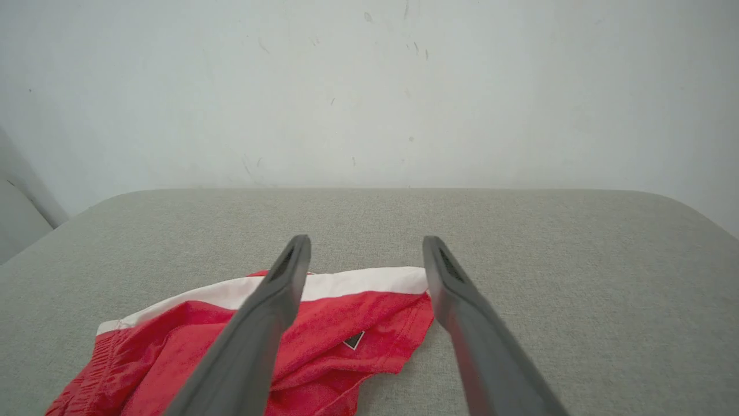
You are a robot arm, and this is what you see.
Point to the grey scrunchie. This image doesn't seem to have a grey scrunchie in it.
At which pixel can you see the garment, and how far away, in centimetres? [347, 323], 21.9 cm
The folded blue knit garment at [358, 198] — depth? No folded blue knit garment in view, so I can't say.
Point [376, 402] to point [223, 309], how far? Close to 15.2 cm.
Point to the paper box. The camera can't see the paper box from here.
